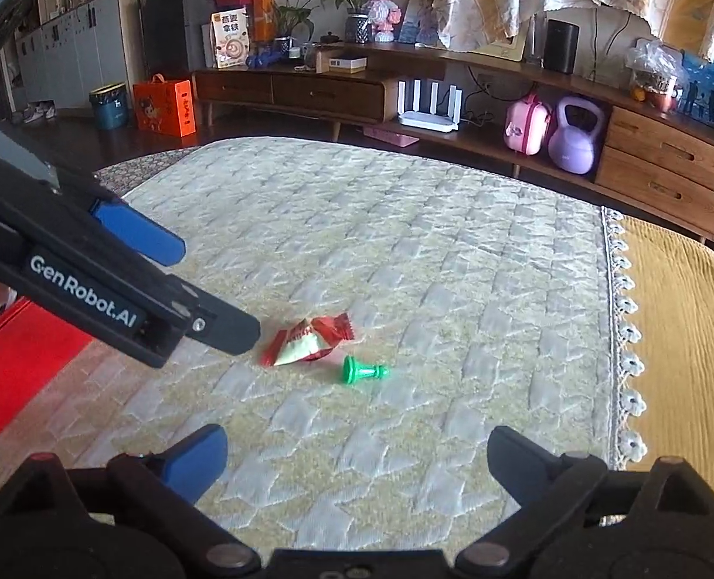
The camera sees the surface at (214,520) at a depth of 178 millimetres.
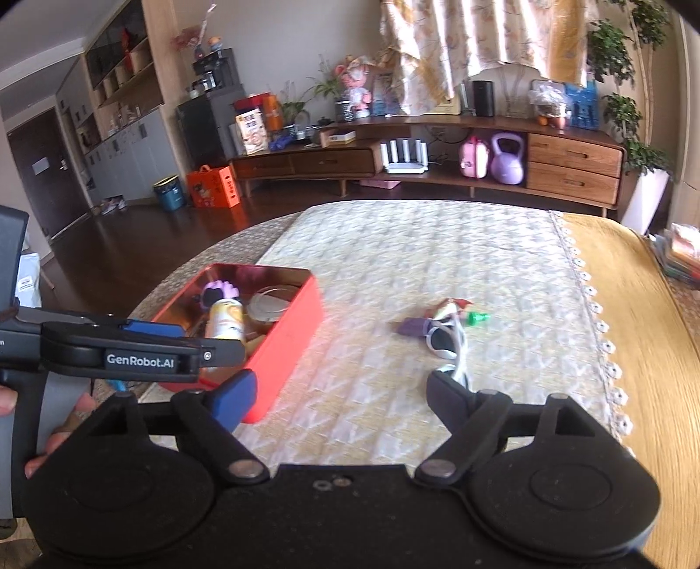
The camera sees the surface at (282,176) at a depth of 2090 millimetres.
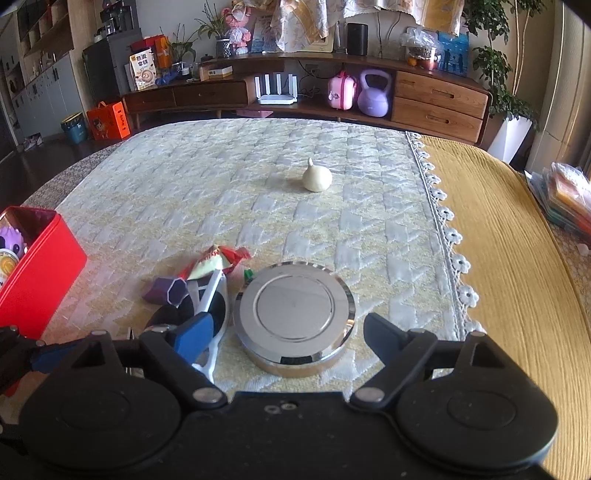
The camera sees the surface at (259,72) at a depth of 1447 millimetres.
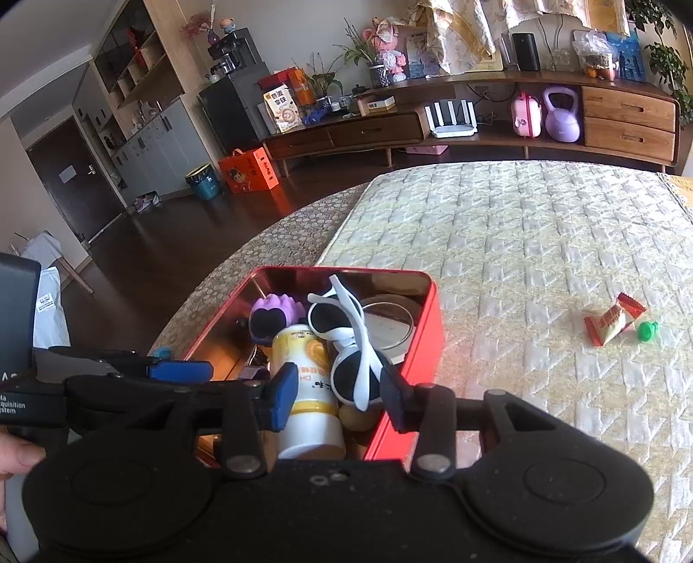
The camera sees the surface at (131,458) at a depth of 49 millimetres.
